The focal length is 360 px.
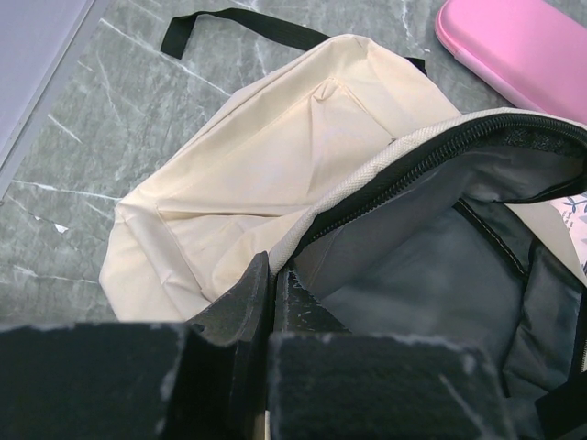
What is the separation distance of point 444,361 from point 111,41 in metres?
0.561

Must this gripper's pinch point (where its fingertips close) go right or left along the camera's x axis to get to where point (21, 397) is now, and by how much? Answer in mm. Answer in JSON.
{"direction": "left", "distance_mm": 17}

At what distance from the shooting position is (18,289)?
0.396 metres

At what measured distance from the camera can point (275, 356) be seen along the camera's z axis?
0.032m

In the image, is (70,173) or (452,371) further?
(70,173)

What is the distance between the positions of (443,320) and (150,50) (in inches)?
18.19

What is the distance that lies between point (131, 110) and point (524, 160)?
1.382 feet

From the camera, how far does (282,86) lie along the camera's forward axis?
1.229 feet

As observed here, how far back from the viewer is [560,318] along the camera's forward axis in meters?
0.285

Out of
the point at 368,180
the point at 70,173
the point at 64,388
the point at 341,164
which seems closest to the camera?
the point at 64,388

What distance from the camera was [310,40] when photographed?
0.436m

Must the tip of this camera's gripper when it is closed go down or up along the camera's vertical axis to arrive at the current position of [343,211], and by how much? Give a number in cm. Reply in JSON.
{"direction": "up", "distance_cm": 2.2}

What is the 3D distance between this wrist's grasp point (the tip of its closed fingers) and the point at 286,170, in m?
0.234

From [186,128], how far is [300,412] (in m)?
0.435

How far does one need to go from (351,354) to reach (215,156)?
368mm

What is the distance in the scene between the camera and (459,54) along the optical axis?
1.284 ft

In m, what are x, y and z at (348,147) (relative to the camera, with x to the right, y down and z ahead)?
(0.058, -0.077, 0.367)

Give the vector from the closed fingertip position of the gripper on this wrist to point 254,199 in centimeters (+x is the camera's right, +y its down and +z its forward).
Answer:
(-3.3, -4.1, 21.8)

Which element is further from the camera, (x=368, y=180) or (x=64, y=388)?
(x=368, y=180)

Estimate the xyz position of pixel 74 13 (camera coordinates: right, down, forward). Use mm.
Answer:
(-295, -284, 482)

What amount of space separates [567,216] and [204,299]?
1.166ft

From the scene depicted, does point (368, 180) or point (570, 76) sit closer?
point (368, 180)

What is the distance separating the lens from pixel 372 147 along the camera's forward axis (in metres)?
0.364

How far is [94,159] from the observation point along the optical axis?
42.7 cm

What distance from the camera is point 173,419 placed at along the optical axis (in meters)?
0.035

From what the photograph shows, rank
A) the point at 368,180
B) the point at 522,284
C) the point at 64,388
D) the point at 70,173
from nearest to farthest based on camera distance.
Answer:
the point at 64,388 → the point at 368,180 → the point at 522,284 → the point at 70,173

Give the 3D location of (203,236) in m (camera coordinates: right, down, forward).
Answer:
(-0.090, 0.015, 0.364)
